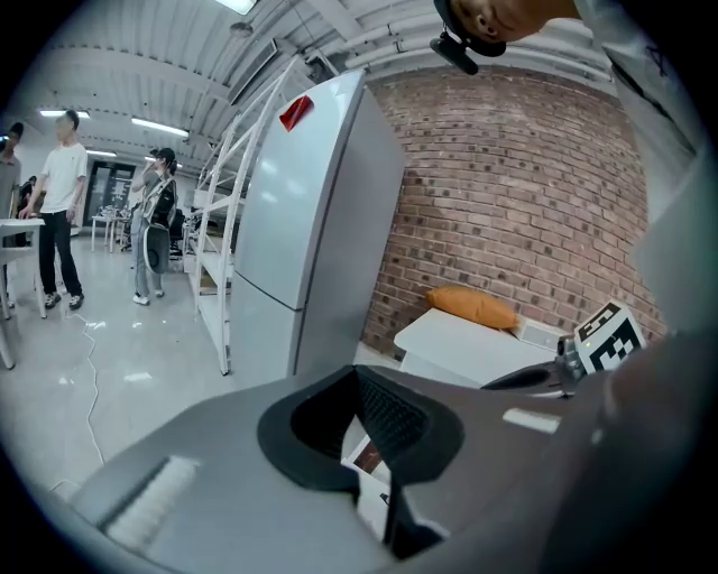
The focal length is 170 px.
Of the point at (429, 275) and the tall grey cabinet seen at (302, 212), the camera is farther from the point at (429, 275).
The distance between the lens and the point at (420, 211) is 854 mm.
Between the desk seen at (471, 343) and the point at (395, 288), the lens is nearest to the desk seen at (471, 343).
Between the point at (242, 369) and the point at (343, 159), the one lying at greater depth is the point at (242, 369).
